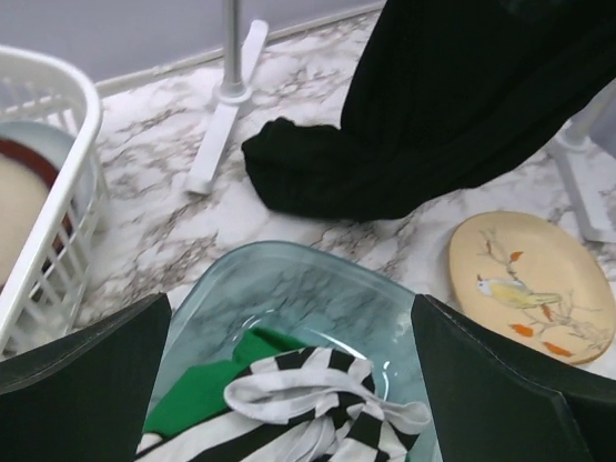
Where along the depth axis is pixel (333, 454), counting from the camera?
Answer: It's about 0.28 m away.
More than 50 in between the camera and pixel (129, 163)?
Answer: no
